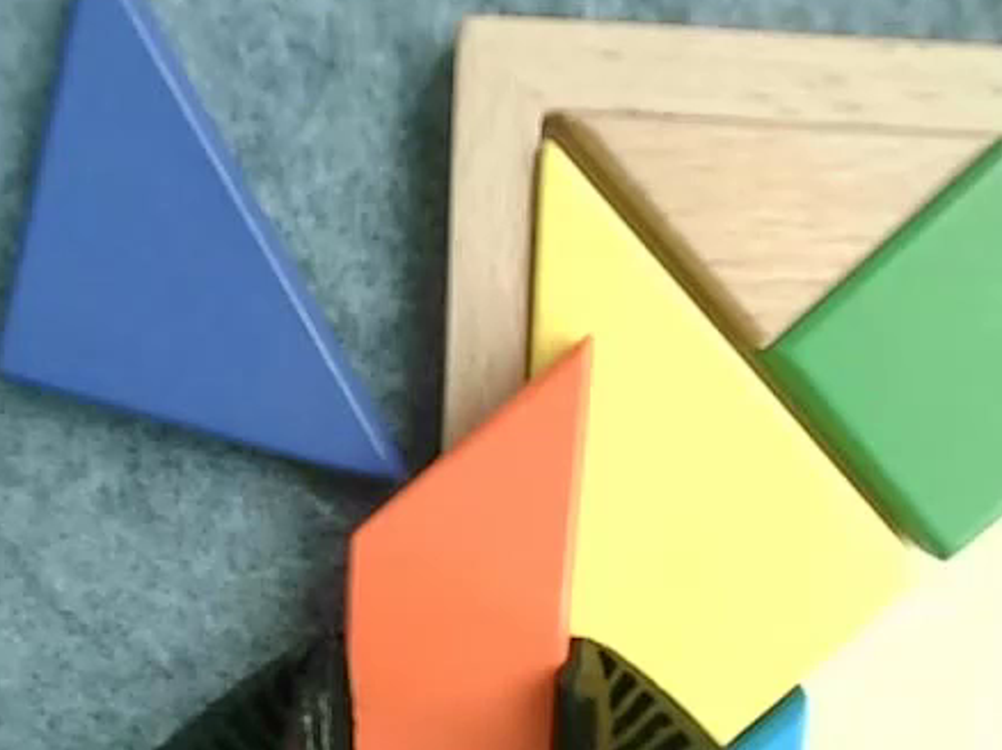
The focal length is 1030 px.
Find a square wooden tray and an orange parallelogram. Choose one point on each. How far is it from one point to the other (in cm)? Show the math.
Square wooden tray: at (490, 229), depth ≈ 11.3 cm
Orange parallelogram: at (467, 549), depth ≈ 11.0 cm
Gap in the image plane ≈ 3.5 cm
Depth gap = 11.3 − 11.0 = 0.3 cm
Straight-line distance = √(gap in the image plane² + depth gap²) = √(3.5² + 0.3²) = 3.5 cm
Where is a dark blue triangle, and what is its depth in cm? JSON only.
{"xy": [158, 273], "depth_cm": 11.1}
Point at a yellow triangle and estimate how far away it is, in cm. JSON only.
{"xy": [696, 524], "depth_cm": 12.1}
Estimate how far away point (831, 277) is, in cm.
11.6
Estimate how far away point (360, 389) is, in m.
0.118
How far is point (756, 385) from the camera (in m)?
0.118
